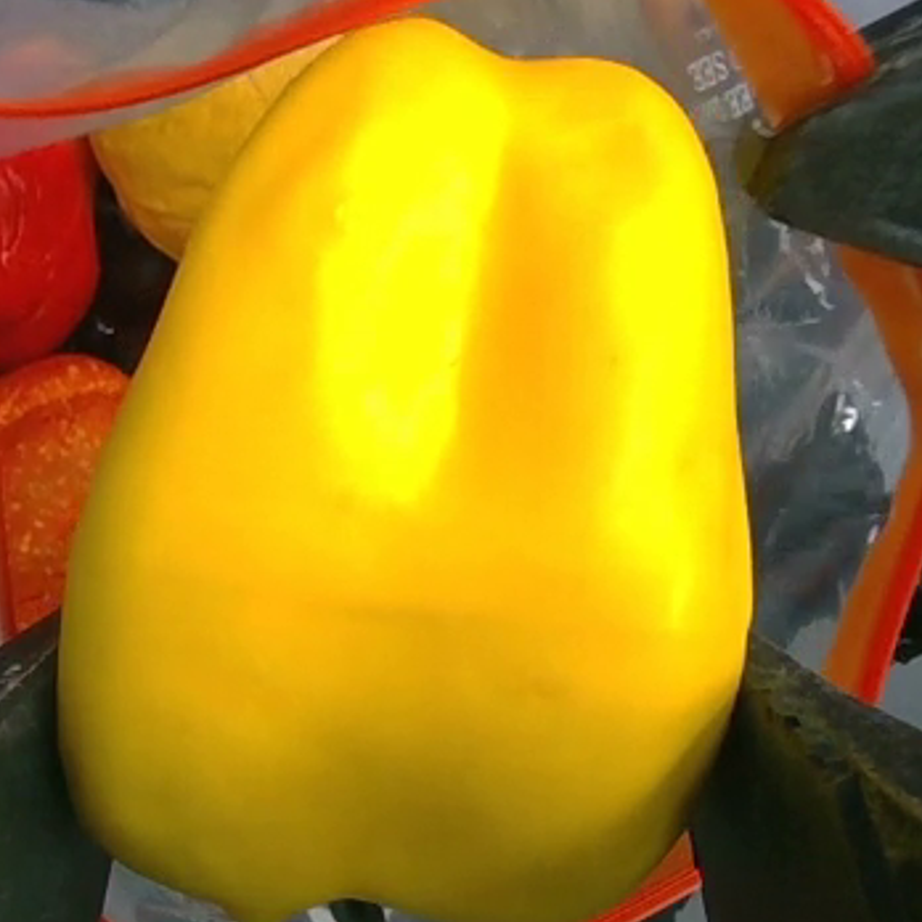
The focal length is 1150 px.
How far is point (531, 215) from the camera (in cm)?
10.5
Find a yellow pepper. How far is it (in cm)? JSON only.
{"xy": [411, 589], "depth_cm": 9.8}
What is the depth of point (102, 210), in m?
0.240
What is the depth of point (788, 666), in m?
0.112
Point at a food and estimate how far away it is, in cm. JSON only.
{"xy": [170, 152], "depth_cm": 20.8}
